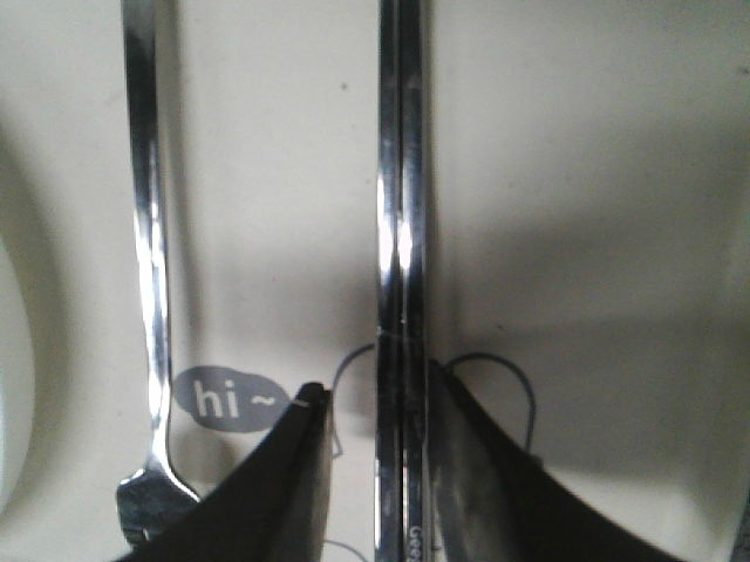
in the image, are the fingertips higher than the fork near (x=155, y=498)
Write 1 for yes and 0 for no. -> 1
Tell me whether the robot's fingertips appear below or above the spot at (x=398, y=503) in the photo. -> above
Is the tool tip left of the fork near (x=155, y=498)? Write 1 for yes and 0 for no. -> 0
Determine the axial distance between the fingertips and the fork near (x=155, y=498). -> ~1.4cm
